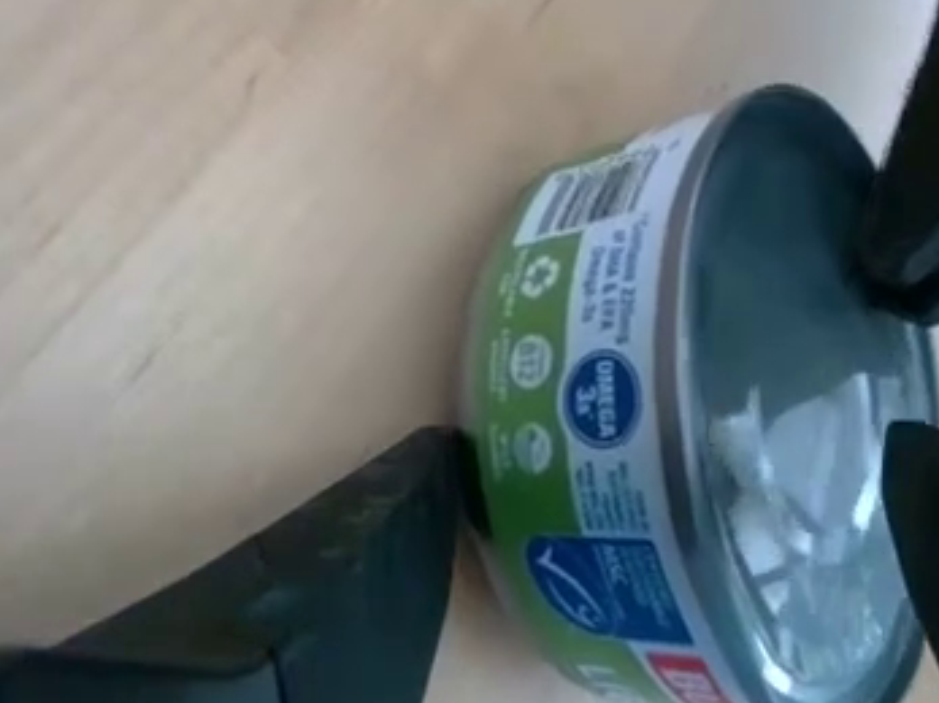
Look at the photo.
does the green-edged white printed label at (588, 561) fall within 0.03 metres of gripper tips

yes

